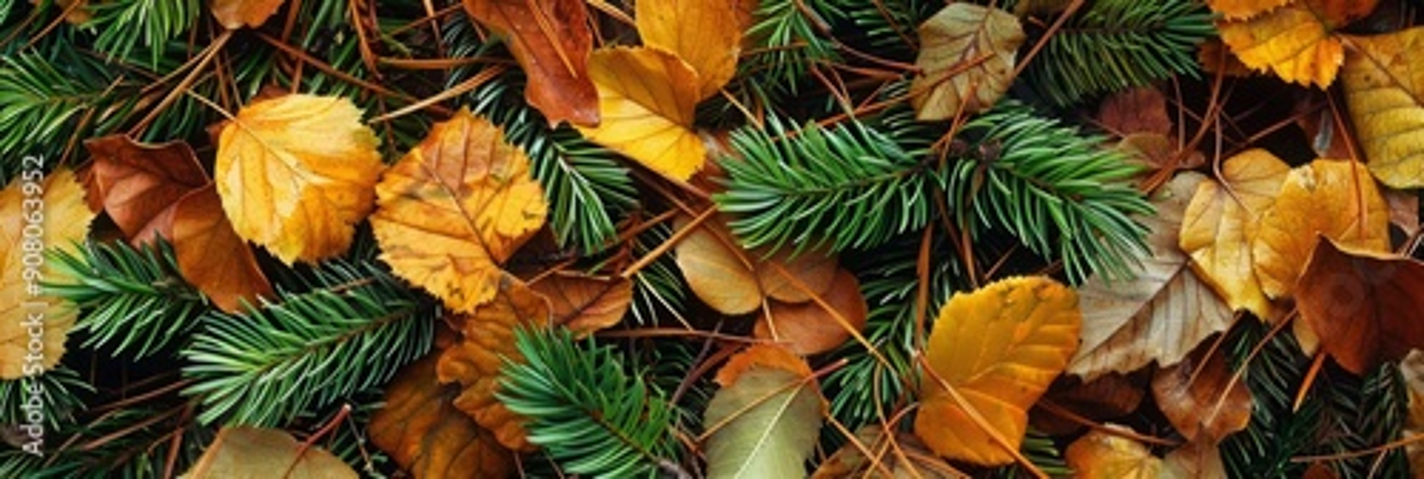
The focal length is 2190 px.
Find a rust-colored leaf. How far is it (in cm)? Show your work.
Position in the image: (457, 209)
Edge pixels: (431, 292), (488, 121)
Size in the image = √((488 - 431)² + (292 - 121)²) = 180 px
Real size ≈ 6.2 cm
Depth = focal length × real size / size in the image = 2190 × 6.2 / 180 = 75.4 cm
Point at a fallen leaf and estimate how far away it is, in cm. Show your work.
Position in the image: (1149, 300)
Edge pixels: (1089, 380), (1203, 178)
Size in the image = √((1203 - 1089)² + (380 - 178)²) = 232 px
Real size ≈ 8.1 cm
Depth = focal length × real size / size in the image = 2190 × 8.1 / 232 = 76.5 cm
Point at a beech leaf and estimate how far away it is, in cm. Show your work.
Position in the image: (995, 366)
Edge pixels: (941, 454), (1046, 277)
Size in the image = √((1046 - 941)² + (454 - 277)²) = 206 px
Real size ≈ 7.1 cm
Depth = focal length × real size / size in the image = 2190 × 7.1 / 206 = 75.5 cm
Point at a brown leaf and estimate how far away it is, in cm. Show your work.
Position in the image: (491, 357)
Edge pixels: (482, 426), (508, 275)
Size in the image = √((508 - 482)² + (426 - 275)²) = 153 px
Real size ≈ 5.3 cm
Depth = focal length × real size / size in the image = 2190 × 5.3 / 153 = 75.9 cm
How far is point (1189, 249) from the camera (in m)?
0.772
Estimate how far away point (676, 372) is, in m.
0.783
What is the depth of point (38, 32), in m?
0.788
